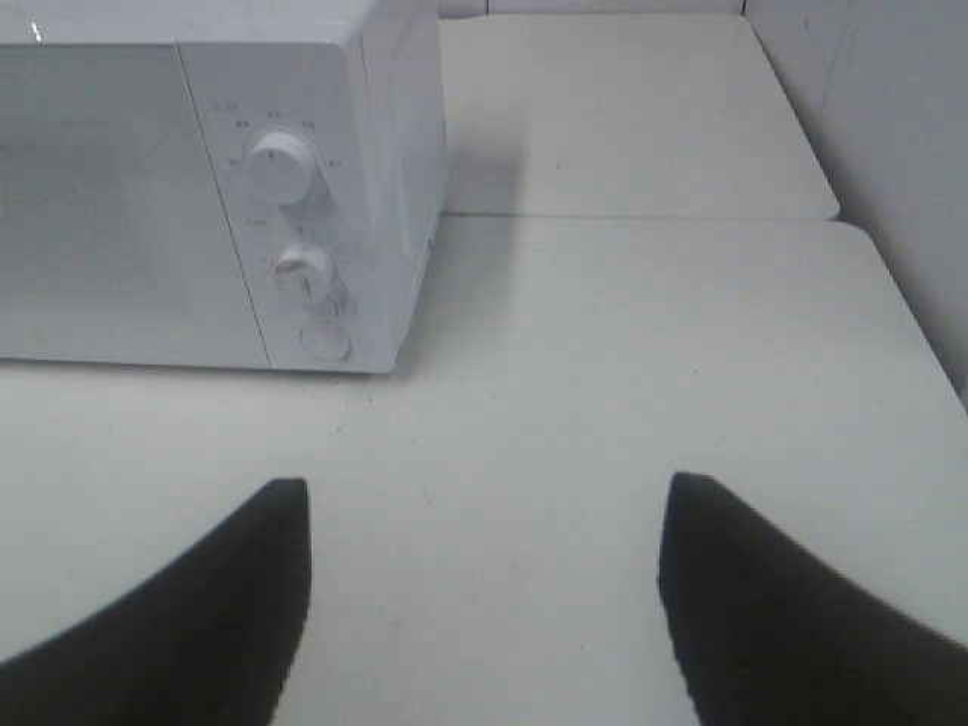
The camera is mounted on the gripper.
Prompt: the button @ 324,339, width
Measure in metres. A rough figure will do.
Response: 0.03

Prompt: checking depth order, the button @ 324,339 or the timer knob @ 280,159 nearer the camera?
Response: timer knob

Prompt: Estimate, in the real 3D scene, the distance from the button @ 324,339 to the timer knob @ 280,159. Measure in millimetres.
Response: 148

